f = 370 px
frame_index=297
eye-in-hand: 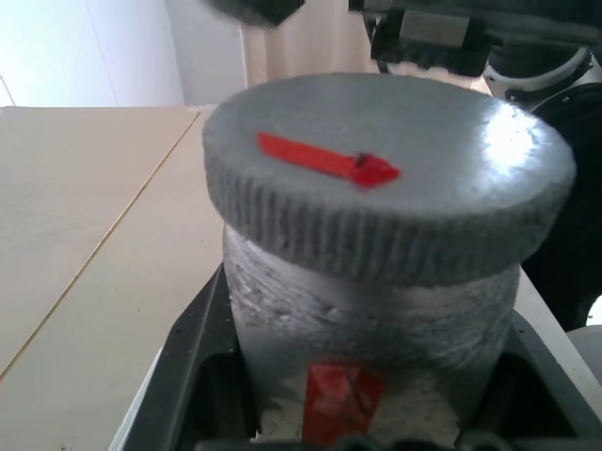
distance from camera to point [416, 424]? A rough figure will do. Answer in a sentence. That's 6 centimeters.
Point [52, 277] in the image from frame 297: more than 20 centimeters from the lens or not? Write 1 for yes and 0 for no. 1
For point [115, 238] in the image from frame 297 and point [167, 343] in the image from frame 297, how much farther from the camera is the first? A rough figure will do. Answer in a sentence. The gap is 30 centimeters.
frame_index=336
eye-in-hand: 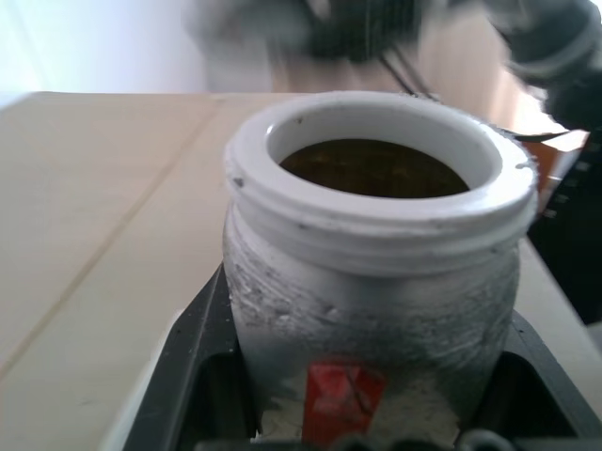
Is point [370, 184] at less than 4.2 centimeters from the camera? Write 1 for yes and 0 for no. 0
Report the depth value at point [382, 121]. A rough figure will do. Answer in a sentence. It's 7 centimeters away.
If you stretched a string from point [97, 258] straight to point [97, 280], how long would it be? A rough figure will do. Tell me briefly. Looks like 3 centimeters.
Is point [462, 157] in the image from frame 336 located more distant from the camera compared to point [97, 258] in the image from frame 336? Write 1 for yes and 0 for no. 0
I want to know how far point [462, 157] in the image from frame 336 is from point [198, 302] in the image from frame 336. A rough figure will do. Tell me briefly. Around 5 centimeters.
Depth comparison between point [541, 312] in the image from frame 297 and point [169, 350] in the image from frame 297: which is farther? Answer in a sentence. It's point [541, 312] in the image from frame 297.
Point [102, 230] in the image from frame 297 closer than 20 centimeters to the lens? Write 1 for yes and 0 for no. 0
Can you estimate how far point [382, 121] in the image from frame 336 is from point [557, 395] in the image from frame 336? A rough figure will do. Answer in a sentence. The distance is about 5 centimeters.
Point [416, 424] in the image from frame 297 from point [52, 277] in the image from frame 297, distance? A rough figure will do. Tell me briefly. Looks like 36 centimeters.
